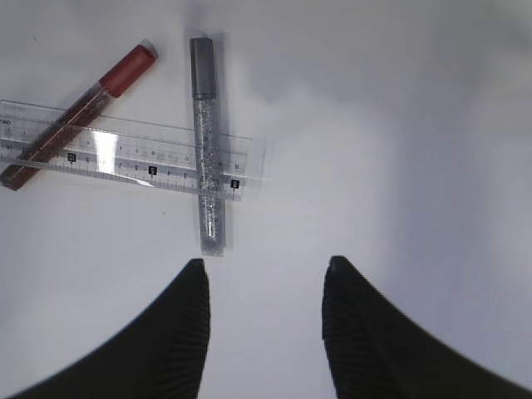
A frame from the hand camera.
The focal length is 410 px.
- Give a pixel on the red glue pen, and its distance along the optical axis in inches.
= (x=83, y=104), 9.5 in
